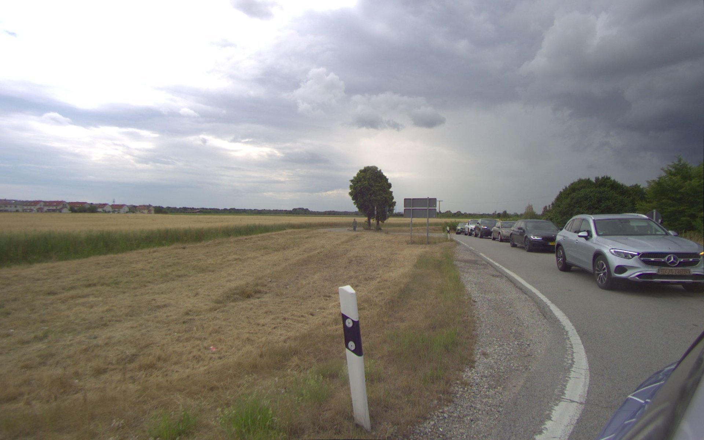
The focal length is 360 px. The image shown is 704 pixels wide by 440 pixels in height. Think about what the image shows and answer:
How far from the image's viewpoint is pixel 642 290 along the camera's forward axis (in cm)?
756

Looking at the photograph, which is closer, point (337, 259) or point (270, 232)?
point (337, 259)

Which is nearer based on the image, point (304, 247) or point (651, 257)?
point (651, 257)

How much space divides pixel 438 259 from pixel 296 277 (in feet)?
19.6

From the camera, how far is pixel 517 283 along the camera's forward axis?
29.0 ft

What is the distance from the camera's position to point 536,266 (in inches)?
456

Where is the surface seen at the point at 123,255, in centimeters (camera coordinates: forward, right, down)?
(1347, -830, 142)

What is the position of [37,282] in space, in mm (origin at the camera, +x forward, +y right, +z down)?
(8452, -7192, 1494)

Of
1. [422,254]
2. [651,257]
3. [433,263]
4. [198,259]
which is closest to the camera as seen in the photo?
[651,257]

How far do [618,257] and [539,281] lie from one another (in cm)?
175

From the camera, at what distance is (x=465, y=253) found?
51.1 ft

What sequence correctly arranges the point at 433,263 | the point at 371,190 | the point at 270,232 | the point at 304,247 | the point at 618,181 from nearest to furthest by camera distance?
the point at 433,263
the point at 304,247
the point at 270,232
the point at 371,190
the point at 618,181

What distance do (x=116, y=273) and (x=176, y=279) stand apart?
190 cm

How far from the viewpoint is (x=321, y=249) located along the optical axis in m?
18.2

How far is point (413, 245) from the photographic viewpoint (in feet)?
68.2

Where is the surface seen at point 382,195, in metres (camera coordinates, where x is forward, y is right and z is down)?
(47.47, 4.64, -2.54)

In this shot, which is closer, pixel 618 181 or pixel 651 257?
pixel 651 257

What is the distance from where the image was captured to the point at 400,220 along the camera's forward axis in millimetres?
74718

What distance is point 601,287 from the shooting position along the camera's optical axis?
7.91 metres

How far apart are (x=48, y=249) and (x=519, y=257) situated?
679 inches

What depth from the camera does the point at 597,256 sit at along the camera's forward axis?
329 inches

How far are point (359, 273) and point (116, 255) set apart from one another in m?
9.47

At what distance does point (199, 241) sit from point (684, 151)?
35.8 m
